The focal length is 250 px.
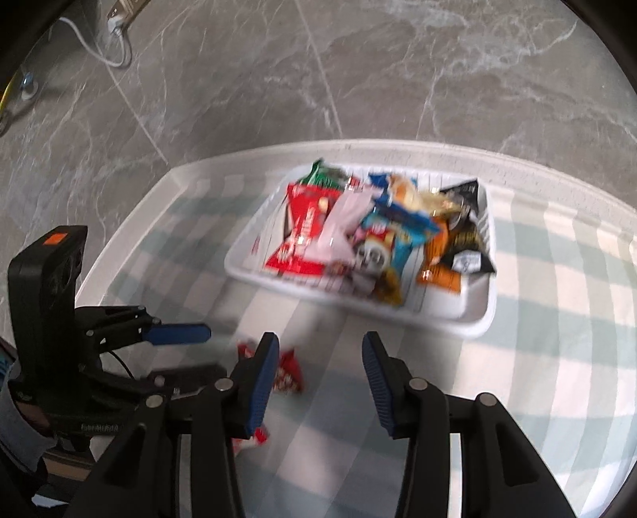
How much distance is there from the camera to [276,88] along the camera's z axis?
0.253 m

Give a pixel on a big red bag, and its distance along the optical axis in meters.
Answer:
[303,239], 0.219 meters

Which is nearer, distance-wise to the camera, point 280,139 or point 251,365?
point 251,365

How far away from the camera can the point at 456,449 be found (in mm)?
126

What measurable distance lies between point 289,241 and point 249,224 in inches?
3.52

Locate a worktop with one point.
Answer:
[557, 359]

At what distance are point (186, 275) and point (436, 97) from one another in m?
0.394

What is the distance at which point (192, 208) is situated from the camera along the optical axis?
42.1 centimetres

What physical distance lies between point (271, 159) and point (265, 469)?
1.332ft

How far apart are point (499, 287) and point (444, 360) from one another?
9.1cm

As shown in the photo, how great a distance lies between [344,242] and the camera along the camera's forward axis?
0.198 meters

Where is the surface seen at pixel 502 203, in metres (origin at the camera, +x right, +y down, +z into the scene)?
(0.224, -0.087, 0.229)

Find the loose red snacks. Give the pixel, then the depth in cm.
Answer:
[289, 373], 18.5 cm

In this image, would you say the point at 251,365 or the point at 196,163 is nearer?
the point at 251,365

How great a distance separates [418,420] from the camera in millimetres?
61

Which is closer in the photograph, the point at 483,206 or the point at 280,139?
the point at 483,206

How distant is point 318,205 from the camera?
0.232m

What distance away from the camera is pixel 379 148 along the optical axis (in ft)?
0.894

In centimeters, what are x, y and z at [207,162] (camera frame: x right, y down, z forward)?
(-22.9, -23.0, 42.5)

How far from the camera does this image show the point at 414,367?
0.174 meters

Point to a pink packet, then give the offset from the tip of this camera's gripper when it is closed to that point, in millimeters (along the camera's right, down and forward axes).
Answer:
(342, 231), offset (18, -72, 71)
